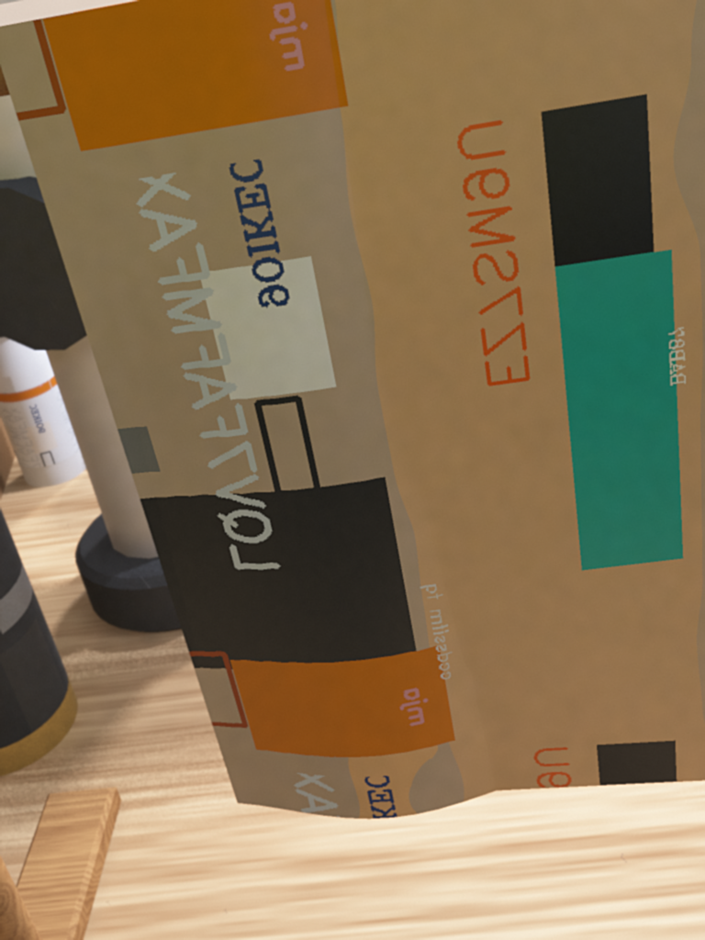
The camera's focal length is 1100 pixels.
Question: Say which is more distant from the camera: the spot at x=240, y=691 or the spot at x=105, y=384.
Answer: the spot at x=240, y=691

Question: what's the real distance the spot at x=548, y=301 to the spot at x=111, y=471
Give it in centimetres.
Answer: ~33.5 centimetres

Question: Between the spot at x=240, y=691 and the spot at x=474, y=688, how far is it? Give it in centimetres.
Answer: ~6.5 centimetres

